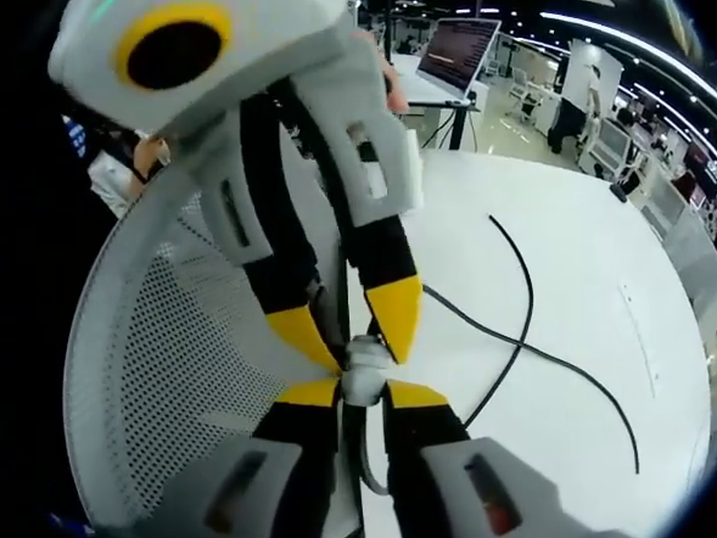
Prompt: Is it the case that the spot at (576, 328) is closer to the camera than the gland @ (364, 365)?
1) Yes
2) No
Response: 2) No

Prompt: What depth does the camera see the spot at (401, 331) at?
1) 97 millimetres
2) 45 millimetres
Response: 1) 97 millimetres

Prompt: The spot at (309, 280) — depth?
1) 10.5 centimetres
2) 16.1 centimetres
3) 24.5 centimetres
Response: 1) 10.5 centimetres

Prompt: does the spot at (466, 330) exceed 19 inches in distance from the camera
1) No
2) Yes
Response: 1) No

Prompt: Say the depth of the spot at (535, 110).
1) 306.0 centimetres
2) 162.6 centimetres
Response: 1) 306.0 centimetres

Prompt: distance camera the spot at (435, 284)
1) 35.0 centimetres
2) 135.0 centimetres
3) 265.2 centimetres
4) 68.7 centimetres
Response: 1) 35.0 centimetres

